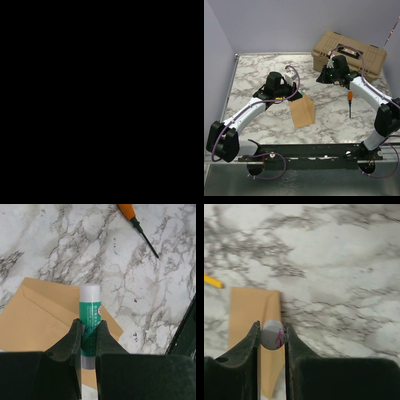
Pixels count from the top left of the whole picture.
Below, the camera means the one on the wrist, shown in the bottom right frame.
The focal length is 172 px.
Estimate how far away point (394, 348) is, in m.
0.252
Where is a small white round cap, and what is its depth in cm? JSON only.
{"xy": [272, 334], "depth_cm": 13.6}
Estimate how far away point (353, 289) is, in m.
0.272
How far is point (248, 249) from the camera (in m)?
0.355
